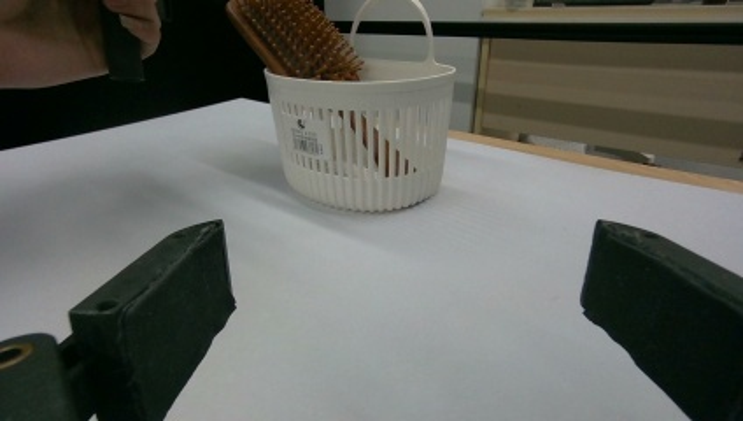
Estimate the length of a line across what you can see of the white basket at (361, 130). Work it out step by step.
Real size ≈ 15.3 cm
Edge pixels: (282, 166), (452, 83)
Size in pixels = √((452 - 282)² + (166 - 83)²) = 189 px
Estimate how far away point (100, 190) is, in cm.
35.1
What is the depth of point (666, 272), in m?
0.070
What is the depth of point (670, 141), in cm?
117.2
